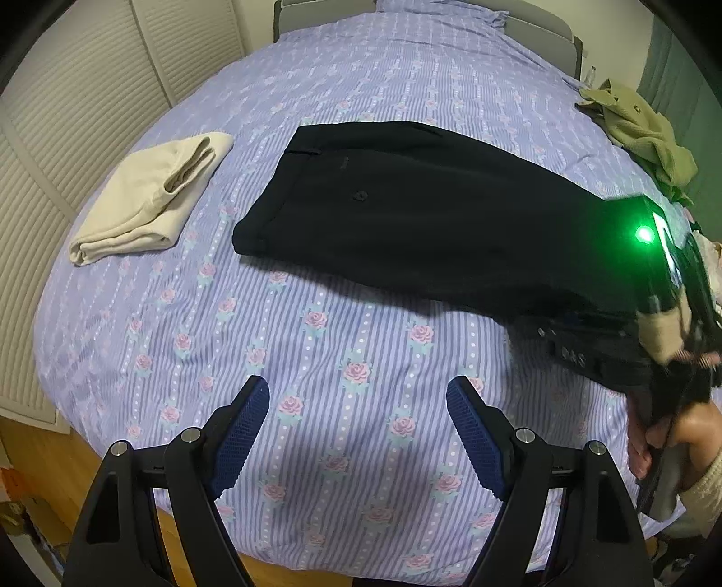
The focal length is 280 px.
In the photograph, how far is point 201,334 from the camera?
0.847 feet

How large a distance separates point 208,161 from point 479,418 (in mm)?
453

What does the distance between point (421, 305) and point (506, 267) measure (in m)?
0.095

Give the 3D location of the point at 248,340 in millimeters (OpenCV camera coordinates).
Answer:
(-106, 33, 253)

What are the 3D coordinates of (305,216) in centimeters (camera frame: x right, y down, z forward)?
(-5.5, -9.3, 27.3)

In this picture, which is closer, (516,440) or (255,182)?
(516,440)

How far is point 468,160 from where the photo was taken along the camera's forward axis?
305mm

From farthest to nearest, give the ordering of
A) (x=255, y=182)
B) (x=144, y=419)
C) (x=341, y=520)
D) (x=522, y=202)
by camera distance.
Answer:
(x=255, y=182) → (x=522, y=202) → (x=144, y=419) → (x=341, y=520)

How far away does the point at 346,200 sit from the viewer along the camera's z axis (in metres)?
0.283

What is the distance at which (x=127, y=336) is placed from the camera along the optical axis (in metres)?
0.261

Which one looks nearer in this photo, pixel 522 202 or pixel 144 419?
pixel 144 419

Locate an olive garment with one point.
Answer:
(641, 131)

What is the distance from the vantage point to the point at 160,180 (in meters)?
0.307

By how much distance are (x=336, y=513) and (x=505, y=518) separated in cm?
20.2

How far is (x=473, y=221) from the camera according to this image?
0.268 m

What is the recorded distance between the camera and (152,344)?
25.6cm

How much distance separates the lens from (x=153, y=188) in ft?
0.995

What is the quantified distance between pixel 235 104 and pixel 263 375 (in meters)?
0.604

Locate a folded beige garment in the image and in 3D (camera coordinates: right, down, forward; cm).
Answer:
[149, 199], at (-30.1, -15.4, 29.3)
